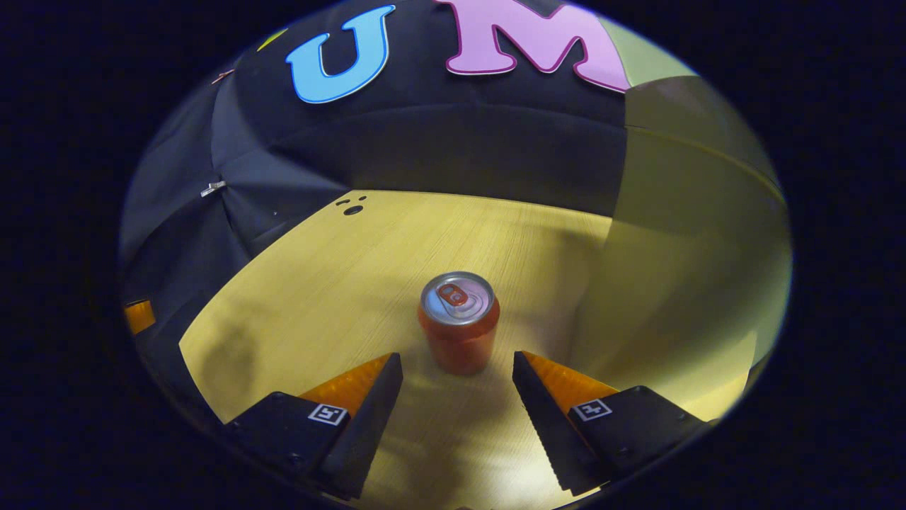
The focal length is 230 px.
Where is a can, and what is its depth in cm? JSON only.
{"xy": [457, 305], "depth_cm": 15.4}
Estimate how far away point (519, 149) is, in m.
0.36
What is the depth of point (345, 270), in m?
0.36
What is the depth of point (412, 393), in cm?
19.6
